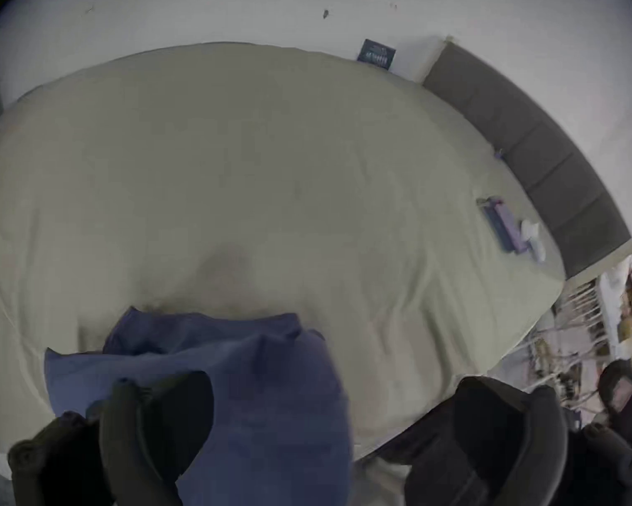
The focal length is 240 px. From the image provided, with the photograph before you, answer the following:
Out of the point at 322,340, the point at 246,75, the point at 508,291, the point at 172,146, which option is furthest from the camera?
the point at 246,75

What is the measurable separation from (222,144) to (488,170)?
709mm

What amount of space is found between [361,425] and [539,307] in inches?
21.00

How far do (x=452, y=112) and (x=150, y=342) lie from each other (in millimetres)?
1105

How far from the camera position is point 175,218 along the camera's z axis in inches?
8.92

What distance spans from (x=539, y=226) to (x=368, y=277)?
0.631 metres

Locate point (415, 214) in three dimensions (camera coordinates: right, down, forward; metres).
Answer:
(0.157, -0.063, 0.349)

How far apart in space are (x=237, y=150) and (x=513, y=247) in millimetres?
603

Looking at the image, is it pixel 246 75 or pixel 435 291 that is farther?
pixel 246 75

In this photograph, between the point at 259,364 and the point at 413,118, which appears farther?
the point at 413,118

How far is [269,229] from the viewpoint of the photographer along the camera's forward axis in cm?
25.6

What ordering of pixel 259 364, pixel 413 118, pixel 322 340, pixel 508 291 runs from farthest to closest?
pixel 413 118 → pixel 508 291 → pixel 322 340 → pixel 259 364

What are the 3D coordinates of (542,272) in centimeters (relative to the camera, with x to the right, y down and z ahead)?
(61.9, 4.1, 44.3)

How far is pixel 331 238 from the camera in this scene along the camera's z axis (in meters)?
0.275

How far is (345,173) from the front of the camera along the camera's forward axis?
34.2cm

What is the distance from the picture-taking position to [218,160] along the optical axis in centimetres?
28.1

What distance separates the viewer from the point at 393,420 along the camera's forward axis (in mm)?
194

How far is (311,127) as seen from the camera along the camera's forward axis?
0.380 meters

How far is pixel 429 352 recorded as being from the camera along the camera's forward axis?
0.794 ft

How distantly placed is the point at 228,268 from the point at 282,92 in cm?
41.1

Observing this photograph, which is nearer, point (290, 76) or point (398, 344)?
point (398, 344)

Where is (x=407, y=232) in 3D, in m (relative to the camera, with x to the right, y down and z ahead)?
(0.131, -0.031, 0.323)

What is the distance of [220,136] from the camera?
305 millimetres
